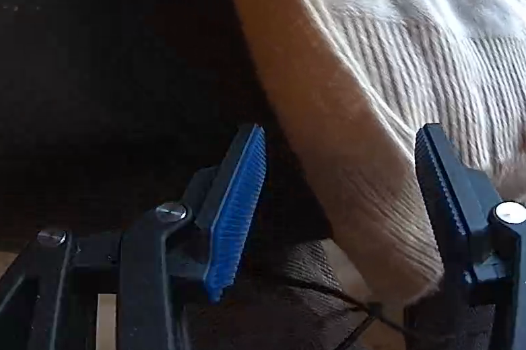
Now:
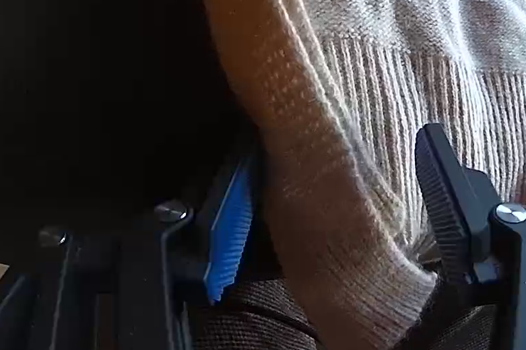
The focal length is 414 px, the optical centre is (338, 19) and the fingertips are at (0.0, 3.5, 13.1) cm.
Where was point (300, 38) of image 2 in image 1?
[317, 13]
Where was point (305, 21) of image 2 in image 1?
out of view
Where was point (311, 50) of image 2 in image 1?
[327, 23]
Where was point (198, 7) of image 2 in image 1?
[222, 3]
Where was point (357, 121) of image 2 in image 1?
[367, 80]
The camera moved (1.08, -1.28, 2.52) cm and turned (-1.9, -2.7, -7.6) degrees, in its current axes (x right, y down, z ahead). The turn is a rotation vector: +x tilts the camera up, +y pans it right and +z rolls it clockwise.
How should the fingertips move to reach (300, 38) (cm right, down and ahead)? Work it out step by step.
In image 1: (317, 13)
Lens distortion: small
Corrected for the turn = (317, 13) rotated by (1.9, 2.7, 7.6) degrees = (338, -2)
Shift in y = -2 - 38 = -40 px
Pixels from centre = -2 - 19 = -21 px
Depth = (focal length * move down - pixels from centre * move ahead) / shift = (414 * (-1.28) - (-21) * 2.52) / (-40) = (-529.92 - (-52.92)) / (-40) = -477 / (-40) = 11.9 cm
Right of the camera = (x - centre x) * depth / focal length = (300 - 338) * 11.9 / 414 = -1.1 cm
Down from the camera = (y - centre y) * depth / focal length = (38 - 19) * 11.9 / 414 = 0.5 cm
From the fingertips = (right, down, depth) - fingertips = (-1.1, 0.5, 11.9) - (0.0, 3.5, 13.1) = (-1.1, -3.0, -1.2) cm
Between the fingers? no
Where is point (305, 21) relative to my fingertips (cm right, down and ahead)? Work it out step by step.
In image 1: out of view, so can't triangulate
Estimated depth ≈ 11.8 cm
Right of the camera = (x - centre x) * depth / focal length = (305 - 338) * 11.8 / 414 = -0.9 cm
Down from the camera = (y - centre y) * depth / focal length = (21 - 19) * 11.8 / 414 = 0.1 cm
From the fingertips = (right, down, depth) - fingertips = (-0.9, 0.1, 11.8) - (0.0, 3.5, 13.1) = (-0.9, -3.4, -1.3) cm
Between the fingers? no
